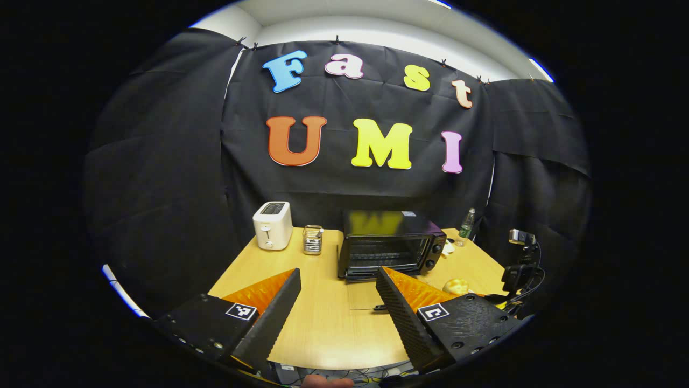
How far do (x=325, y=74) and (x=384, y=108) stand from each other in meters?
0.38

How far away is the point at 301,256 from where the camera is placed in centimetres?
58.3

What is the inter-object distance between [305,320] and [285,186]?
0.69 metres

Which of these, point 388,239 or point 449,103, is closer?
point 388,239

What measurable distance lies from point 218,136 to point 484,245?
6.017 ft

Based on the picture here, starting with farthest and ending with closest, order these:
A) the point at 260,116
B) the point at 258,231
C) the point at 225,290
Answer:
the point at 260,116 → the point at 258,231 → the point at 225,290

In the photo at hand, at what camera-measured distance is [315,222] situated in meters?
0.90

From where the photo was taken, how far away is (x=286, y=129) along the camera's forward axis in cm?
76.0

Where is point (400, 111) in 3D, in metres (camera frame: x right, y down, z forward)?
(0.307, -0.543, 0.799)

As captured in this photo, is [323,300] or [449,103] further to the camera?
[449,103]

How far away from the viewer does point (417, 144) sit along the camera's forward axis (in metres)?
0.86

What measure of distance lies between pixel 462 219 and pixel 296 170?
1.11 metres

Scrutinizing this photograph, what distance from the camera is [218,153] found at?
2.124 feet

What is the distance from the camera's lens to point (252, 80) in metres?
0.61

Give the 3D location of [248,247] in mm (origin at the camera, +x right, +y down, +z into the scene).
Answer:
(-381, 219, 581)

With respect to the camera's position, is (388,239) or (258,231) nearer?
(388,239)

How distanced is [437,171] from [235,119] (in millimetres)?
1159

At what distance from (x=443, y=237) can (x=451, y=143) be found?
725mm

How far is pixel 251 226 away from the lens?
2.829 feet

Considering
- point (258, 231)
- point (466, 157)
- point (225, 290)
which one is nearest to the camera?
point (225, 290)

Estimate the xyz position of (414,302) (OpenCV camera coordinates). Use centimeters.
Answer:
(4.4, 7.4, 8.3)

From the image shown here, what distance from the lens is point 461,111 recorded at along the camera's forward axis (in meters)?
0.78

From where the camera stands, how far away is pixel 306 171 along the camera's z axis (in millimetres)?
833
